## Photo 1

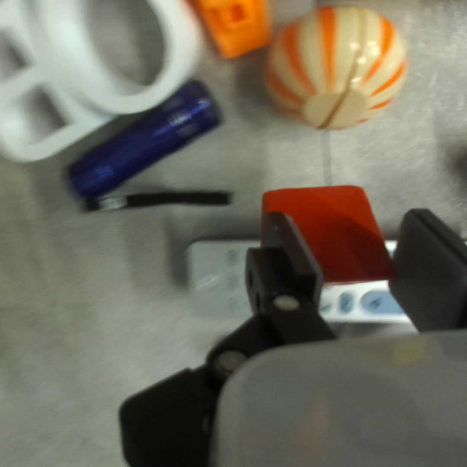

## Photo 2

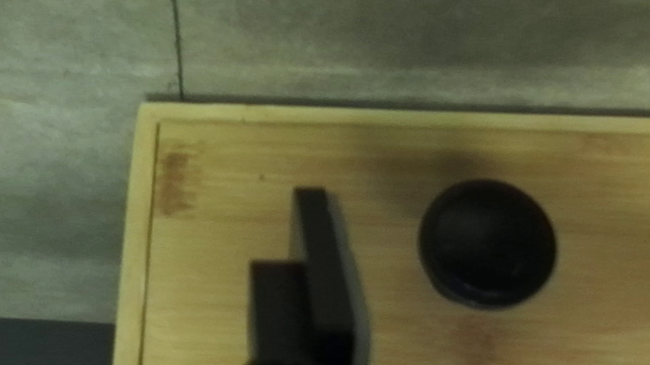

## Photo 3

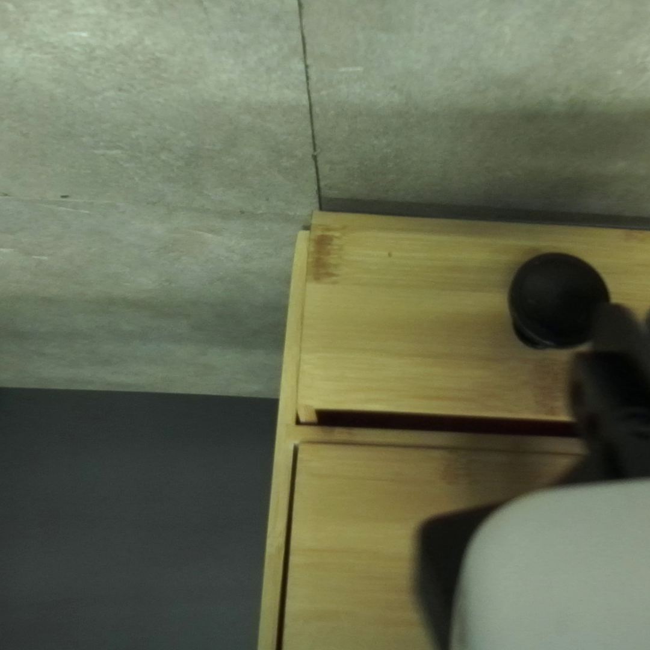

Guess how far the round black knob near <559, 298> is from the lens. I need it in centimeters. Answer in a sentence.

The round black knob near <559, 298> sits about 20.2 cm away.

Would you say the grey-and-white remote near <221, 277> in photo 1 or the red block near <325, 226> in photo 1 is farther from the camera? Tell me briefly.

The grey-and-white remote.

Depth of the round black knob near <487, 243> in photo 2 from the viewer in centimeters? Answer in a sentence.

It's 20.3 cm away.

